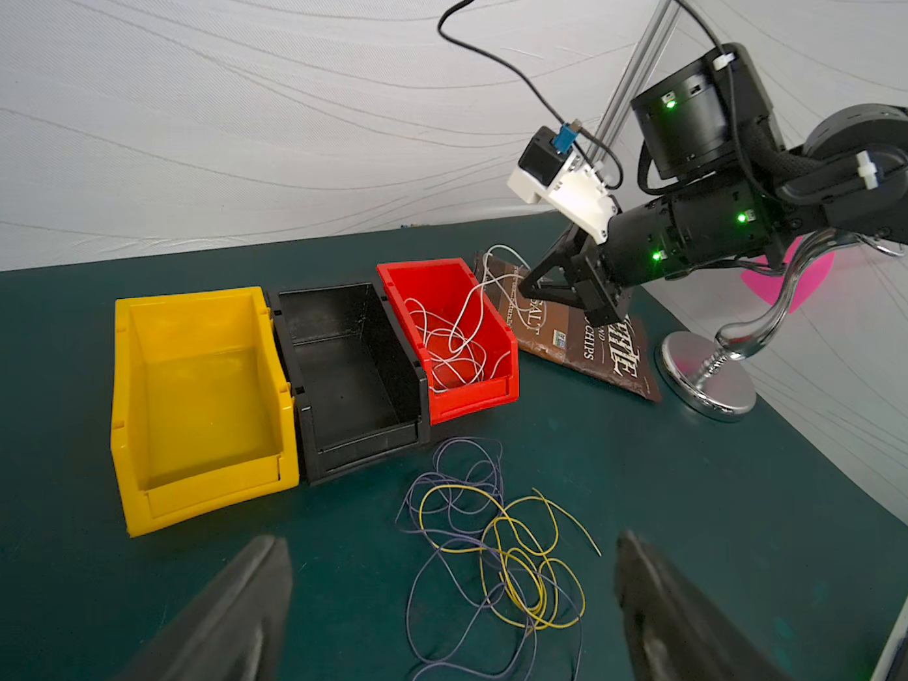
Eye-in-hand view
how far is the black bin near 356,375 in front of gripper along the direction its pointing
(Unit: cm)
34.7 cm
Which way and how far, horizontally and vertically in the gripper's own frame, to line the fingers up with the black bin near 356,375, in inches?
4.2 in to the left, then 7.5 in down
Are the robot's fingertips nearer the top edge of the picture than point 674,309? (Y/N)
N
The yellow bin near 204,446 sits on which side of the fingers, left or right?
Left
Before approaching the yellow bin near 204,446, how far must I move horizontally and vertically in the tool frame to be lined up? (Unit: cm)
22.0 cm to the left, then 18.7 cm down
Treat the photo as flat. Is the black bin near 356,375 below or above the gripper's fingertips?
Above
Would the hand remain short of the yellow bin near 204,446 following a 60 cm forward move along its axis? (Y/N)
N
